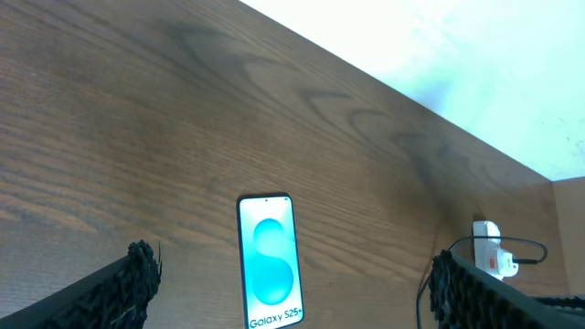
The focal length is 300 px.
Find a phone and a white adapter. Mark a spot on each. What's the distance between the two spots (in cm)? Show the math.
Phone: pixel (269, 254), depth ≈ 36.4 cm
White adapter: pixel (494, 257), depth ≈ 55.6 cm
Gap across the image ≈ 41.5 cm
Depth gap = 55.6 - 36.4 = 19.2 cm
Straight-line distance = √(gap across the image² + depth gap²) = √(41.5² + 19.2²) = 45.7 cm
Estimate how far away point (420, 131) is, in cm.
60.0
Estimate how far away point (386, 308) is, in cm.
45.2
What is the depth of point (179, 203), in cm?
33.1
